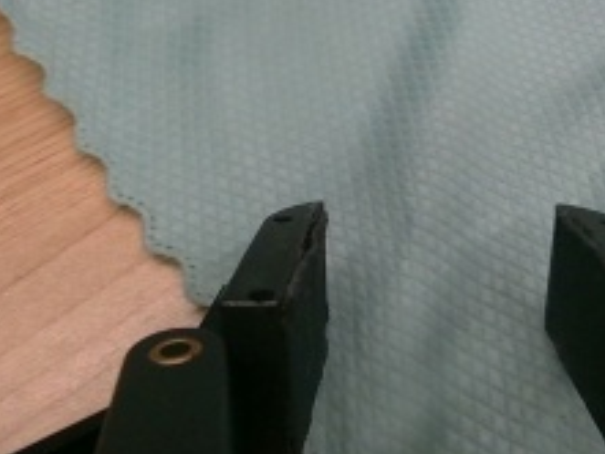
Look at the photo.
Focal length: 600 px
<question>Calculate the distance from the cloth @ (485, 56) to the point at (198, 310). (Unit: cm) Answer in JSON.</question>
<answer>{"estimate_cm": 8.5}</answer>
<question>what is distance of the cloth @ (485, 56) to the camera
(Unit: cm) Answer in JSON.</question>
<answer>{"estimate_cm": 13.3}</answer>
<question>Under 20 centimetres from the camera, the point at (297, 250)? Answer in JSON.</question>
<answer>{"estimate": true}</answer>
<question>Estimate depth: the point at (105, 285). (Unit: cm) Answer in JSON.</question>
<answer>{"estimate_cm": 11.7}</answer>
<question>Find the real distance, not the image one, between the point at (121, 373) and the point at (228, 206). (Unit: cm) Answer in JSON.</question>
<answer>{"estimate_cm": 5.9}</answer>
